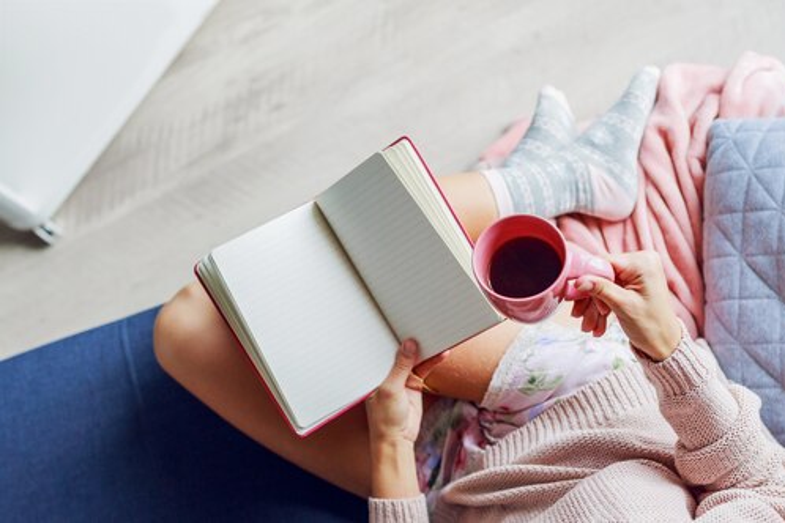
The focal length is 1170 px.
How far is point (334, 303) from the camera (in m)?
1.202
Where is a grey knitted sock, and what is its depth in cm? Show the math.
Location: (584, 164)
Opposite edges: (500, 215), (656, 89)
Apparent span = √((656 - 500)² + (215 - 89)²) = 201 px
Actual span ≈ 24.3 cm
Depth = focal length × actual span / apparent span = 1170 × 24.3 / 201 = 141.4 cm
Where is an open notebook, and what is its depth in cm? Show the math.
Location: (347, 287)
Opposite edges: (249, 356), (451, 211)
Apparent span = √((451 - 249)² + (356 - 211)²) = 249 px
Actual span ≈ 25.2 cm
Depth = focal length × actual span / apparent span = 1170 × 25.2 / 249 = 118.4 cm
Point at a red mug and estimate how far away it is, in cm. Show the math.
Location: (530, 267)
Opposite edges: (473, 257), (612, 279)
Apparent span = √((612 - 473)² + (279 - 257)²) = 141 px
Actual span ≈ 12.2 cm
Depth = focal length × actual span / apparent span = 1170 × 12.2 / 141 = 101.2 cm
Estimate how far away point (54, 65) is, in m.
1.574
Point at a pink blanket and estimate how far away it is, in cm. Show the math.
Location: (683, 166)
Opposite edges: (617, 251), (765, 59)
Apparent span = √((765 - 617)² + (251 - 59)²) = 242 px
Actual span ≈ 30.2 cm
Depth = focal length × actual span / apparent span = 1170 × 30.2 / 242 = 146.0 cm
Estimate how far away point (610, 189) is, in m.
1.413
